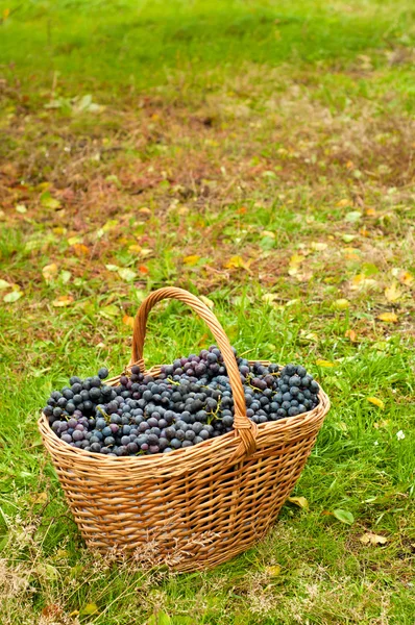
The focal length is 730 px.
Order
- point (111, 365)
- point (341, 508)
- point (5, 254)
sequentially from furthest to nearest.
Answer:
point (5, 254), point (111, 365), point (341, 508)

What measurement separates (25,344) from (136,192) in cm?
194

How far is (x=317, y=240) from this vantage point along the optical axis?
14.7 ft

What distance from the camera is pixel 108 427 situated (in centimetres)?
223

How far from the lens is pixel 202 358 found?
255 cm

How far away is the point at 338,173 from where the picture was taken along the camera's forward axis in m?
5.29

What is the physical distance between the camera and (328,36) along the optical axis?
28.8 feet

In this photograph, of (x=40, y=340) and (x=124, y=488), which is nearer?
(x=124, y=488)

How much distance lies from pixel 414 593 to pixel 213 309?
184cm

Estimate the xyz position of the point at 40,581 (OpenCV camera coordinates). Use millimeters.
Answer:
(-501, 808, 2195)

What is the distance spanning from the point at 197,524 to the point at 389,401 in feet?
3.98

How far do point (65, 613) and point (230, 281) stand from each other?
2318 millimetres

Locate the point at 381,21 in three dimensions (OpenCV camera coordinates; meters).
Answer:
(2.27, -3.81, 9.58)

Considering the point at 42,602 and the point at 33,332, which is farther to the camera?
the point at 33,332

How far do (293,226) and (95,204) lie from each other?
1390 mm

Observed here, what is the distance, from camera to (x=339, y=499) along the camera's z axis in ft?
8.61

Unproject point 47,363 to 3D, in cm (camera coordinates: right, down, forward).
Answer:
(-76, 24, 349)

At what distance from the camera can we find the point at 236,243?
14.6ft

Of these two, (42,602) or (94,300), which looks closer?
(42,602)

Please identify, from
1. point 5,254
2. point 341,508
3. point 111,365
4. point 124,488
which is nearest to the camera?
point 124,488

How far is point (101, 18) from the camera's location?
9.57m

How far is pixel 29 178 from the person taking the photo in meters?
5.45

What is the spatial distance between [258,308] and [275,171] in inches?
77.4
